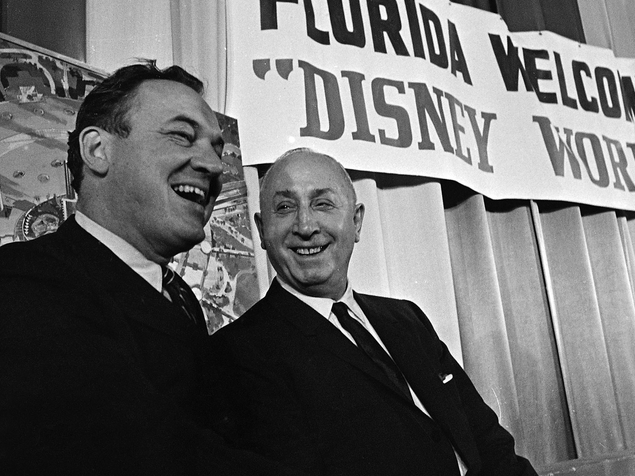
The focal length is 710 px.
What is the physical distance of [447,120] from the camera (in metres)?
2.38

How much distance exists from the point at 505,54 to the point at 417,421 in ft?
5.79

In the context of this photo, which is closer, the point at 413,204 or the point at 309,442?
the point at 309,442

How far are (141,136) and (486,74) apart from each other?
1735 mm

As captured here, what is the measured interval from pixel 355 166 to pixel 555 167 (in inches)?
37.2

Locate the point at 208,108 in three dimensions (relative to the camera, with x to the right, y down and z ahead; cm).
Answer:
(-20, -24, 133)

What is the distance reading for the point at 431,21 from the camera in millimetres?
2491

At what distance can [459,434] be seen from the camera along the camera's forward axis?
1.47m

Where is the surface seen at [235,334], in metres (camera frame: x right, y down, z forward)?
(-0.16, 0.19, 1.42)

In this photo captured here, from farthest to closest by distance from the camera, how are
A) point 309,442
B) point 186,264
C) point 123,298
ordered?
point 186,264 → point 309,442 → point 123,298

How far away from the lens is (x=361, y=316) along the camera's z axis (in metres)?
1.55

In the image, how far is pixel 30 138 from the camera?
135cm

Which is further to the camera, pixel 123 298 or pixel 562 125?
pixel 562 125

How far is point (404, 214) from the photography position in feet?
7.73

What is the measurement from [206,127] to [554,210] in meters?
1.85

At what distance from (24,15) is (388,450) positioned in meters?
1.26

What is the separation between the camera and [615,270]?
2821mm

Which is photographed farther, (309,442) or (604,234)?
(604,234)

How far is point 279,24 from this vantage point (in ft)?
6.95

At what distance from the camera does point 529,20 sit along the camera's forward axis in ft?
9.33

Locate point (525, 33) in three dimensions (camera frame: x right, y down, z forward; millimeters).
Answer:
(827, -816, 2815)

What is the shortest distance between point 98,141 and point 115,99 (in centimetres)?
9

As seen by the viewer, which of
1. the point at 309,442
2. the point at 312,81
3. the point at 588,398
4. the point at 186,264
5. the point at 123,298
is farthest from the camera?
the point at 588,398
